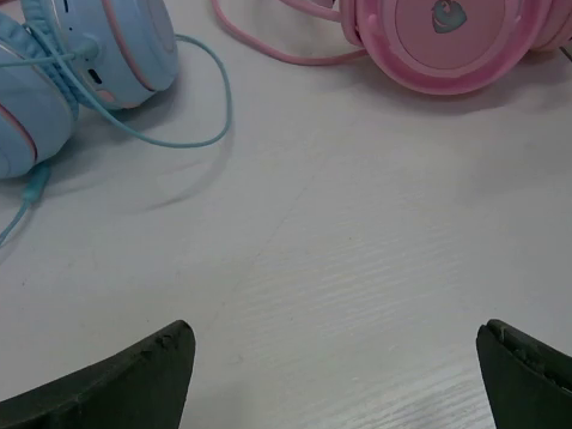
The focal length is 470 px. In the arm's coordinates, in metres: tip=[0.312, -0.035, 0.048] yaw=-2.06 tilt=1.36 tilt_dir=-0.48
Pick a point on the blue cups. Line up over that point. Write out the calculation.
Blue cups: pixel (109, 34)
Where the gripper would land: (343, 384)
Gap right in the picture ≈ -0.108 m
Gap up in the picture ≈ 0.149 m
Picture right, in the arm's axes = (cos(yaw), sin(yaw)) = (cos(-2.06), sin(-2.06)) = (-0.470, -0.883)
Picture up, in the arm's axes = (-sin(yaw), cos(yaw)) = (0.883, -0.470)
Move = gap right * picture right + gap up * picture up = -0.108 * (-0.470, -0.883) + 0.149 * (0.883, -0.470) = (0.182, 0.025) m
Goal = tip + move = (0.312, -0.035) + (0.182, 0.025) = (0.494, -0.010) m
Distance to move = sqrt(0.182^2 + 0.025^2) = 0.184 m
Lined up to begin with (within 0.02 m)? 0.184 >= 0.02, so no
